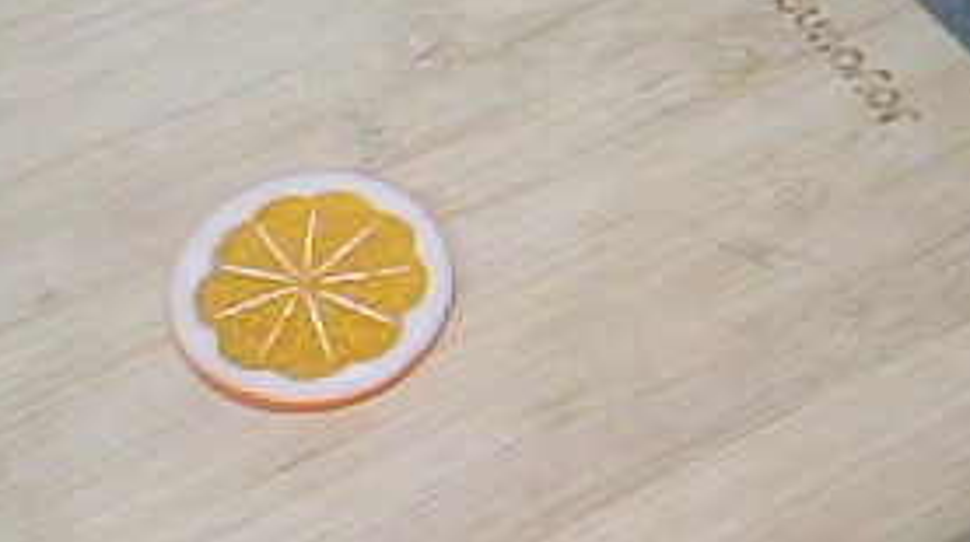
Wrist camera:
(1) Which way should the wrist camera pan, right or left, to push the light wooden cutting board located at (807, 319) out of the image soonest?
Solution: Left.
(2) Would pulling the light wooden cutting board located at (807, 319) to the left bring it closer to the centre of the photo?
Solution: Yes.
(3) A hand reaching in from which edge of the photo is less likely to knock the orange located at (316, 277), left or right?
Solution: Right.
